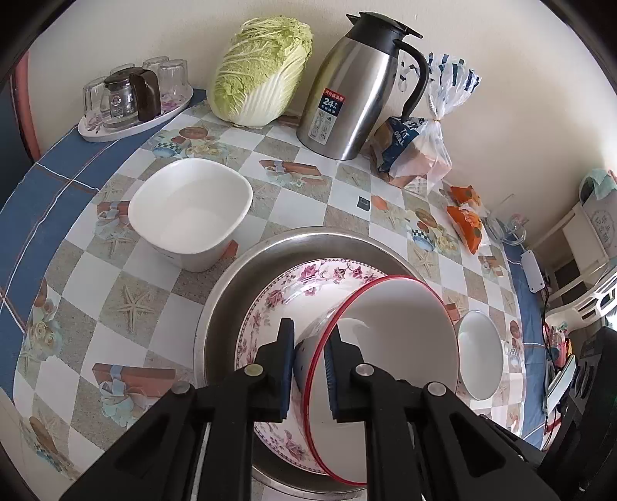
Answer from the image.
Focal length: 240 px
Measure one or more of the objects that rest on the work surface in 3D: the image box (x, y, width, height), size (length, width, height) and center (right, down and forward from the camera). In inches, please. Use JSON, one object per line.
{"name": "small white bowl", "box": [128, 158, 125, 114], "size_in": [4.4, 4.4, 2.4], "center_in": [-4.6, -1.3, 8.4]}

